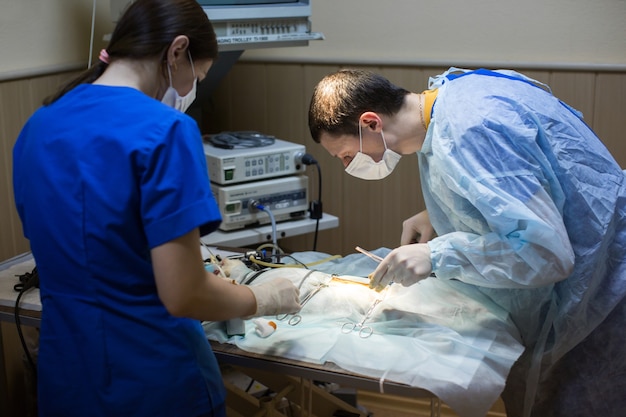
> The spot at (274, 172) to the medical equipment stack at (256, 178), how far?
0.08 meters
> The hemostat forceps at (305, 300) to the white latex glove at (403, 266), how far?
0.33 meters
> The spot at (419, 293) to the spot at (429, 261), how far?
0.25 meters
